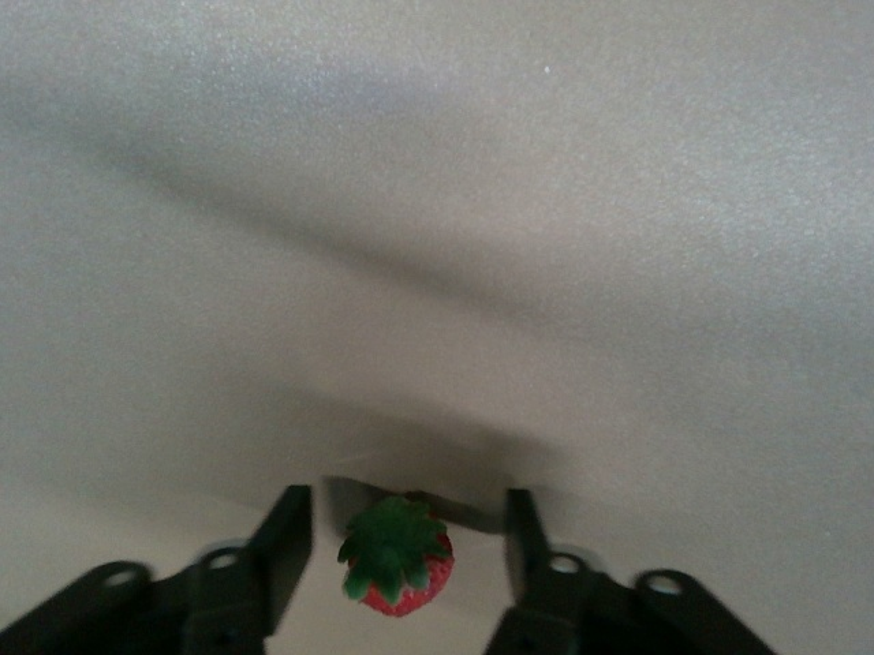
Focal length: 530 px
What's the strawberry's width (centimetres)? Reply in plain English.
About 3.1 cm.
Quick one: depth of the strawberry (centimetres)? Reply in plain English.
Roughly 14.2 cm.
